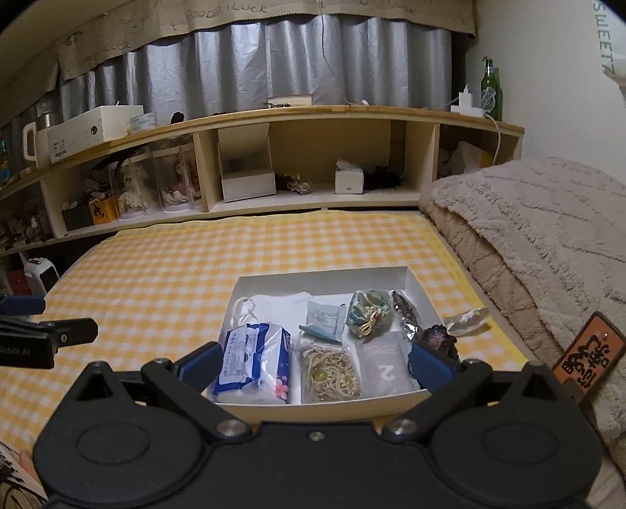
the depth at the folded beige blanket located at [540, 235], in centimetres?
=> 40.5 cm.
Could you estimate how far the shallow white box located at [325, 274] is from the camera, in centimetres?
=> 52.4 cm.
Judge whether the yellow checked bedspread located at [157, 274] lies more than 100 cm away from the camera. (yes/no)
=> No.
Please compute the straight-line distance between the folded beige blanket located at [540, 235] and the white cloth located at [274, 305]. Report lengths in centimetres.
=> 50.2 cm.
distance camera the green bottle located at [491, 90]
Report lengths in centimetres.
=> 76.4 cm.
